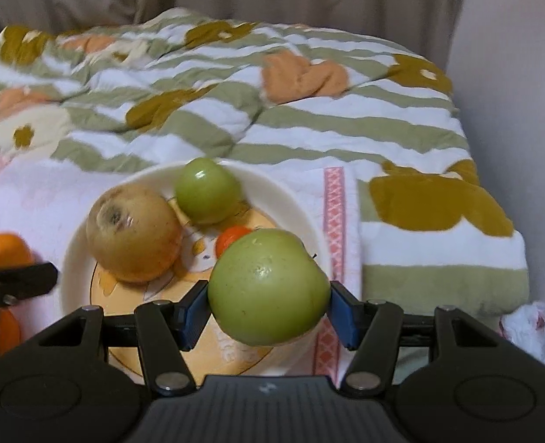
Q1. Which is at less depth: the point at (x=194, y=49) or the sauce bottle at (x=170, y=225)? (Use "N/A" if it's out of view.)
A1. N/A

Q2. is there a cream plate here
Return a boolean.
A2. true

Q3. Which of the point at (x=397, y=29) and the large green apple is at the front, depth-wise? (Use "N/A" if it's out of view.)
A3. the large green apple

